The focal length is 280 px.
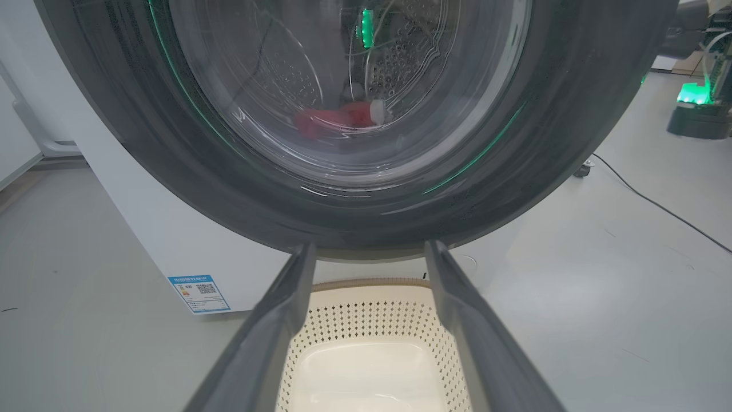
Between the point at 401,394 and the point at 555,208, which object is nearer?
the point at 401,394

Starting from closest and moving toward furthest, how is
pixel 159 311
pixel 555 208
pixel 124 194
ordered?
pixel 124 194 → pixel 159 311 → pixel 555 208

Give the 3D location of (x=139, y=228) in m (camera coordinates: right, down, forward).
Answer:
(-0.281, 0.012, 0.335)

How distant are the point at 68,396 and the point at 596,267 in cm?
107.0

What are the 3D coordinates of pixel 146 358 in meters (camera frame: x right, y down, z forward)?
(-0.312, 0.198, 0.378)

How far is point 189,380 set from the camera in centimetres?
37.2

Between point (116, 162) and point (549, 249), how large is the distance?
886 mm

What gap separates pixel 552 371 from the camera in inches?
19.12

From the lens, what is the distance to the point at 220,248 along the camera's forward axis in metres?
0.366

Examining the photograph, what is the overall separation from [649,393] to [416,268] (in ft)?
1.737

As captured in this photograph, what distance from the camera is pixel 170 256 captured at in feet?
1.226

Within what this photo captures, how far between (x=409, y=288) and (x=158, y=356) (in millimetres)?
370

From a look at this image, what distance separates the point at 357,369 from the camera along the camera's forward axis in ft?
1.372

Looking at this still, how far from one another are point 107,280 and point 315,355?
14.44 inches

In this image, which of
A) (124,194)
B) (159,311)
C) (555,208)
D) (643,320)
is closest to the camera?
(124,194)

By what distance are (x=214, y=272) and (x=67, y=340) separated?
0.228 m

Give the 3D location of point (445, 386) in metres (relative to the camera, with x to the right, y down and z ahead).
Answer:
(0.101, 0.219, 0.358)

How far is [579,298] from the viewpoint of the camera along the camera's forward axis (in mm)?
629

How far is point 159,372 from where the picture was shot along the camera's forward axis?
37.0 centimetres

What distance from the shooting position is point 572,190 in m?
1.005

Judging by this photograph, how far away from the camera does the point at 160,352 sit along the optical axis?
0.387 m

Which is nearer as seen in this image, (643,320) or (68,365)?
(68,365)

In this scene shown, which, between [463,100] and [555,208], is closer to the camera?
[463,100]
